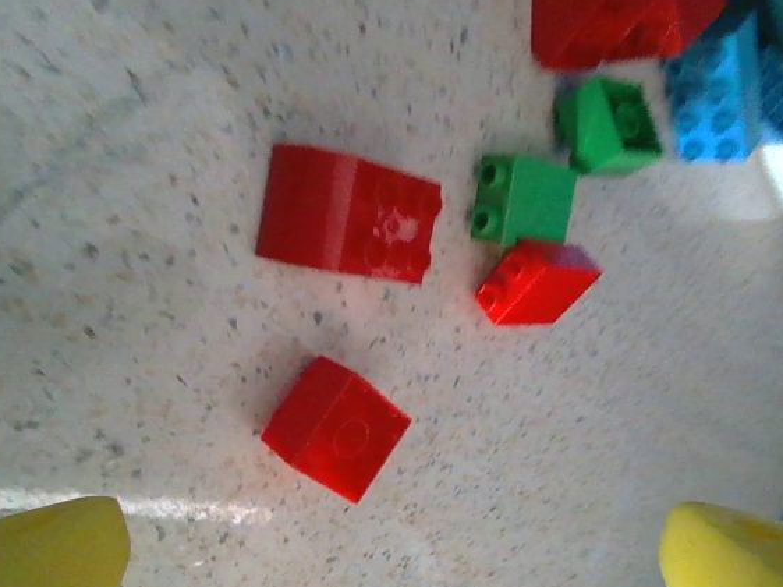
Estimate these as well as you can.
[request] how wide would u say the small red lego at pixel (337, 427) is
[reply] Around 1.5 inches
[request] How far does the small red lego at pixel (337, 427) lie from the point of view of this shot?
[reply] Around 6.1 inches
